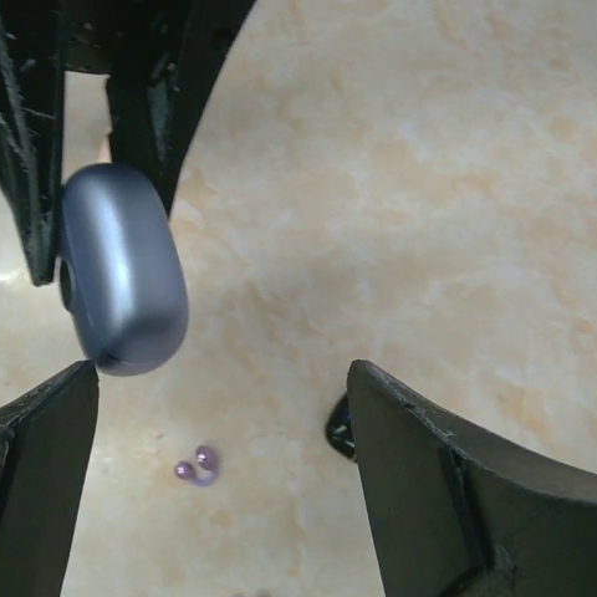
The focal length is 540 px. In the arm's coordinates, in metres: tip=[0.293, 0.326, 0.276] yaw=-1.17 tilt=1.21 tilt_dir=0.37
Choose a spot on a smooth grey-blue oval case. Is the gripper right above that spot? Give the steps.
Smooth grey-blue oval case: pixel (122, 280)
Going straight down, the gripper lands at: (201, 448)
Gap right in the picture ≈ -0.028 m
Gap up in the picture ≈ 0.023 m
Picture right, in the arm's axes = (cos(yaw), sin(yaw)) = (cos(-1.17), sin(-1.17)) = (0.390, -0.921)
Picture up, in the arm's axes = (-sin(yaw), cos(yaw)) = (0.921, 0.390)
Move = gap right · picture right + gap up · picture up = -0.028 · (0.390, -0.921) + 0.023 · (0.921, 0.390) = (0.010, 0.035) m
New position = tip + move = (0.293, 0.326) + (0.010, 0.035) = (0.303, 0.361) m
Distance to move = √(0.010² + 0.035²) = 0.036 m
Lined up (within 0.02 m)? 0.036 ≥ 0.02, so no
